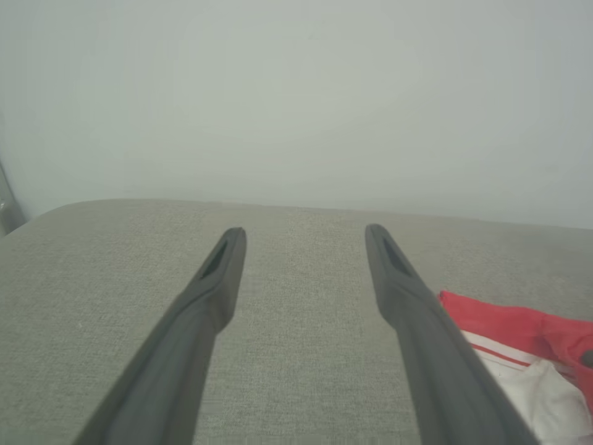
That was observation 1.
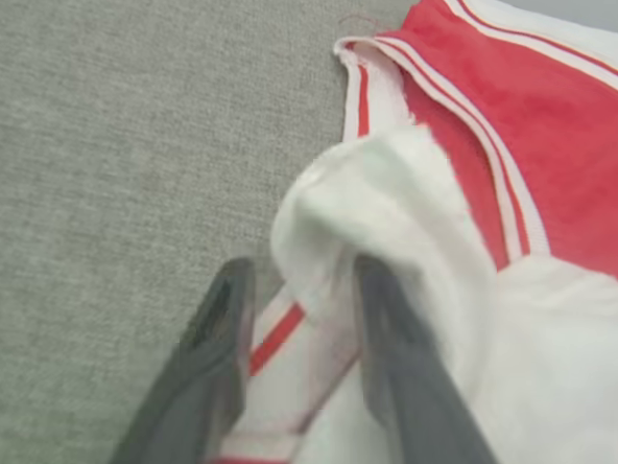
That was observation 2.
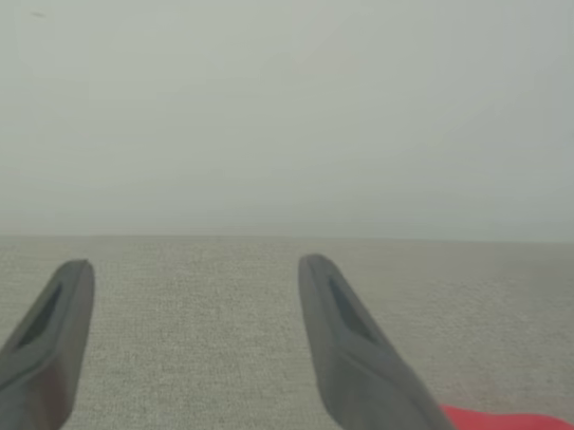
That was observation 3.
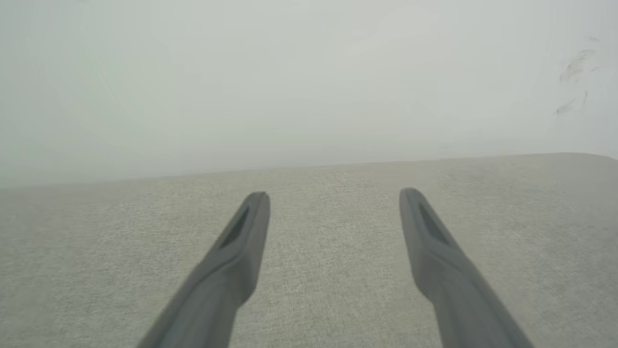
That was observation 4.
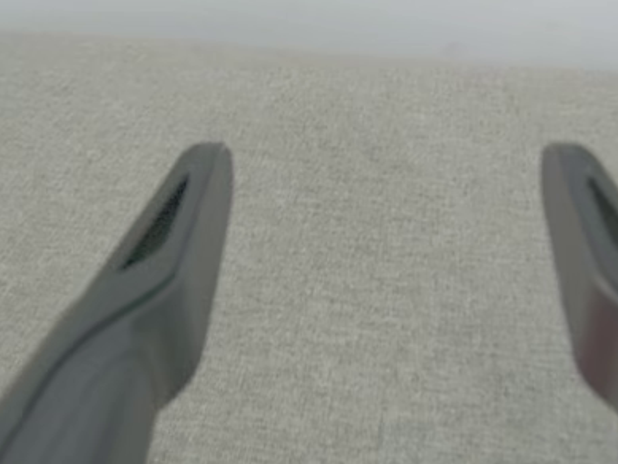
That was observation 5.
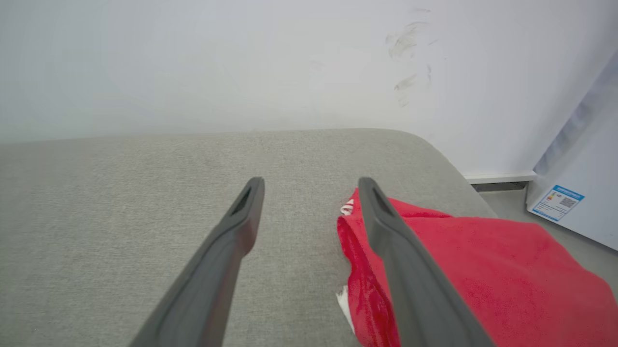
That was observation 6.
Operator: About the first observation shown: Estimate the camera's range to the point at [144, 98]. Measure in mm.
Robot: About 593 millimeters.
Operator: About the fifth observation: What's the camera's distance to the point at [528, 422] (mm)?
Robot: About 257 millimeters.
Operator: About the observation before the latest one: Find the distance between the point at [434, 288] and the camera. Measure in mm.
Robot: About 298 millimeters.
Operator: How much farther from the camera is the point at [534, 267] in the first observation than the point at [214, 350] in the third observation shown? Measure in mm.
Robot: 52 millimeters.
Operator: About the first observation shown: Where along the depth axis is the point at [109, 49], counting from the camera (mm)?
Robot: About 553 millimeters.
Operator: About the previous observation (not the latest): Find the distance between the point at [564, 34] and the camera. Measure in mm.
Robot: About 574 millimeters.
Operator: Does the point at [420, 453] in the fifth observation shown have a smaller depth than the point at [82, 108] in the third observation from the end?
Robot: Yes.
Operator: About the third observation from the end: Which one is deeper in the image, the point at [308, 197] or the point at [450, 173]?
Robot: The point at [450, 173].
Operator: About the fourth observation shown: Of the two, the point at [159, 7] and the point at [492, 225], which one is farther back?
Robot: The point at [159, 7].
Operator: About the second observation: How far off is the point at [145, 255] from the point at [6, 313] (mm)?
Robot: About 29 millimeters.
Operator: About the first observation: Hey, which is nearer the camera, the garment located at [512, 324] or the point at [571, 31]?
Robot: The garment located at [512, 324].
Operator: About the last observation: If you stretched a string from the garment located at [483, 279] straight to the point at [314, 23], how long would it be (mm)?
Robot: About 478 millimeters.
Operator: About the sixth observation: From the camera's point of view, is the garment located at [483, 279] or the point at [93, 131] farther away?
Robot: The point at [93, 131].
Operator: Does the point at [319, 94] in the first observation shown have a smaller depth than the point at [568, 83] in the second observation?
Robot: No.
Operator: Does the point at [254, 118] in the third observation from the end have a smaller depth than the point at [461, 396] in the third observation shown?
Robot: No.
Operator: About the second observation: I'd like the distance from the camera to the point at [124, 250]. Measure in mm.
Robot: About 115 millimeters.
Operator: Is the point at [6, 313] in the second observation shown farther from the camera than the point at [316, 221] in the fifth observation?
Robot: No.
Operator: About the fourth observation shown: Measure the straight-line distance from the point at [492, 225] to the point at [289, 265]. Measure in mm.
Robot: About 197 millimeters.
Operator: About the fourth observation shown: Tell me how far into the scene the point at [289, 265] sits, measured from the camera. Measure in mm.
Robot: About 254 millimeters.
